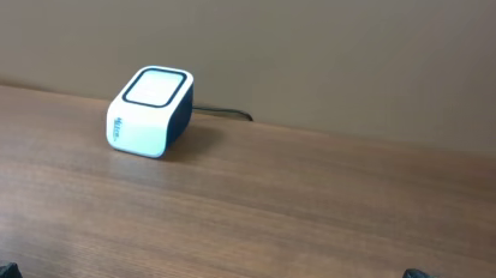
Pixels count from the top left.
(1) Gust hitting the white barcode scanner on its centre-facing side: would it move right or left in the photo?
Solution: Left.
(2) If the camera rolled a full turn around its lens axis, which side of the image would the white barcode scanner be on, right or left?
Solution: Left.
